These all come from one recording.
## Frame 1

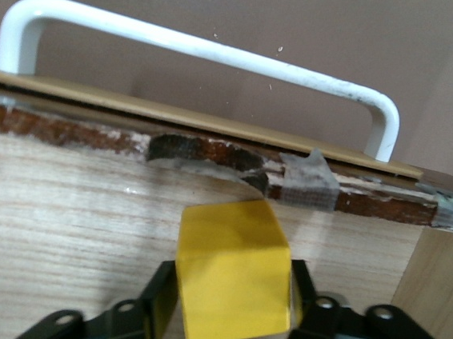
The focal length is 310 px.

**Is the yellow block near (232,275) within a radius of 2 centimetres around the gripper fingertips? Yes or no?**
no

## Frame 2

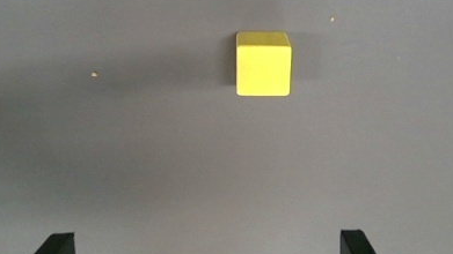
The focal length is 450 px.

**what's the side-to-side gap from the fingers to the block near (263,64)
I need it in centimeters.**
3.6 centimetres to the right.

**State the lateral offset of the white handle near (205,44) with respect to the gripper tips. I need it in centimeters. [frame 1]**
0.9 centimetres to the left to line up with the white handle near (205,44).

